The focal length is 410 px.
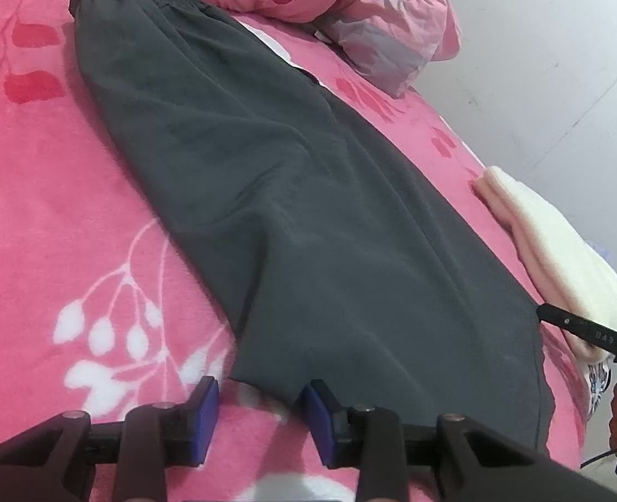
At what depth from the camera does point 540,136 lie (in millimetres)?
1129

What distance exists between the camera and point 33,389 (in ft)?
0.369

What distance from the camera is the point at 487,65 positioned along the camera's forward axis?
3.928ft

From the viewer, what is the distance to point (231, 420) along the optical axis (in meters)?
0.144

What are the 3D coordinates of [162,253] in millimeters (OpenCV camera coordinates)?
(-67, 1, 182)

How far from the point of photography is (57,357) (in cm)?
12.5

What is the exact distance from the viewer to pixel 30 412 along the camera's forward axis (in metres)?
0.107

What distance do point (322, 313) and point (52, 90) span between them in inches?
8.86

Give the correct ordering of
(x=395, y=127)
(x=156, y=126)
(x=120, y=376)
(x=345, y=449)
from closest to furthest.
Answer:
(x=345, y=449), (x=120, y=376), (x=156, y=126), (x=395, y=127)

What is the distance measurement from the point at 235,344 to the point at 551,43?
1401 mm

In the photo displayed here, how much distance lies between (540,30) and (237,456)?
1460mm

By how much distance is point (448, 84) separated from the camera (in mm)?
1301

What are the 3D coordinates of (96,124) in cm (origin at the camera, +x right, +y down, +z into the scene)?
(-12.7, -8.1, 22.0)

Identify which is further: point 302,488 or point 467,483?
point 302,488

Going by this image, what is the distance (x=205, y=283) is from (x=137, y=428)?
10.2 centimetres

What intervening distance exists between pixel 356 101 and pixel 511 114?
37.92 inches

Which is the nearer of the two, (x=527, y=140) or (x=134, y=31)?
(x=134, y=31)

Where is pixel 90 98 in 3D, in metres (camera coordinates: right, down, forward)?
(-0.141, -0.107, 0.234)

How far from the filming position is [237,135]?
23.0 centimetres

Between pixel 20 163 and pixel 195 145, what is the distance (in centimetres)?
9.7

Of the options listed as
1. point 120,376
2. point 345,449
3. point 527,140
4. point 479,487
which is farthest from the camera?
point 527,140

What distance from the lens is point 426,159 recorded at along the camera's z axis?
1.589 ft

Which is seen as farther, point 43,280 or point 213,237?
point 213,237
